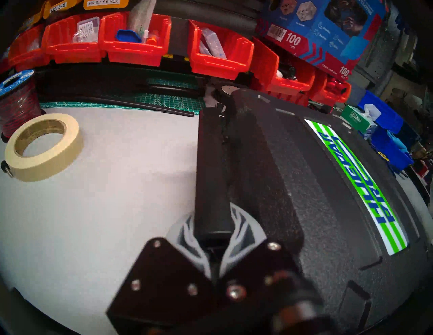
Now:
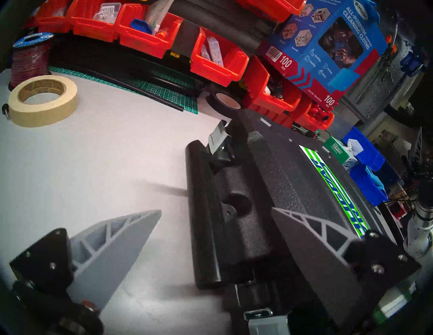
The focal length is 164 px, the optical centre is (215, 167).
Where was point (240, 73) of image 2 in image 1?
[247, 62]
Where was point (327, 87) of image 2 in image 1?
[340, 58]
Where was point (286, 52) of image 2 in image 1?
[292, 29]
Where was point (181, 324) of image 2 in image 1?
out of view
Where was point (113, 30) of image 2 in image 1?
[98, 48]
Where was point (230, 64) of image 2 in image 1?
[233, 54]
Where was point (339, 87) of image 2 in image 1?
[351, 56]
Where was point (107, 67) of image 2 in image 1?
[103, 88]
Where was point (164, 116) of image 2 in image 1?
[177, 128]
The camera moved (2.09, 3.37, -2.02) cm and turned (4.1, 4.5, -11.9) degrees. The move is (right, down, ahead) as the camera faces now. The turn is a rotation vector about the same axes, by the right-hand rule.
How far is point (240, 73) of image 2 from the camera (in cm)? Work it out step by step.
Same point in image 1: (247, 62)
Lens distortion: too large to triangulate
Estimated depth ≈ 30.4 cm
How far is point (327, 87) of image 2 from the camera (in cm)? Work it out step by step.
Same point in image 1: (340, 58)
Lens distortion: too large to triangulate
Estimated depth ≈ 33.7 cm
